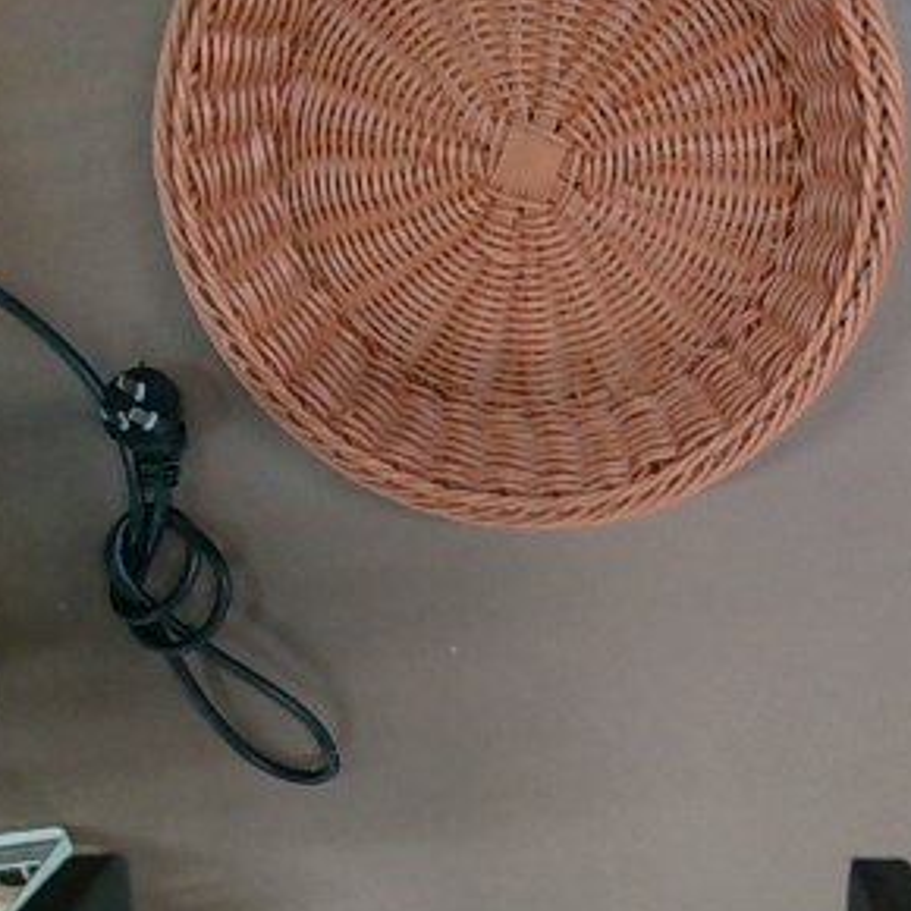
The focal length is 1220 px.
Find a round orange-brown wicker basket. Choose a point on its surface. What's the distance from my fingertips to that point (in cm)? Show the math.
Where the fingertips would meet: pixel (499, 878), depth ≈ 16.3 cm
Round orange-brown wicker basket: pixel (529, 95), depth ≈ 49.9 cm
Forward = object depth - fingertip depth = 49.9 - 16.3 = 33.6 cm
Right of the fingertips ≈ -1.3 cm
Down from the fingertips ≈ -21.3 cm
Total distance = √(forward² + right² + down²) = √(33.6² + (-1.3)² + (-21.3)²) = 39.8 cm
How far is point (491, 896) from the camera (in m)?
0.65
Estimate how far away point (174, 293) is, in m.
0.55
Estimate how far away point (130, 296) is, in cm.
55.4
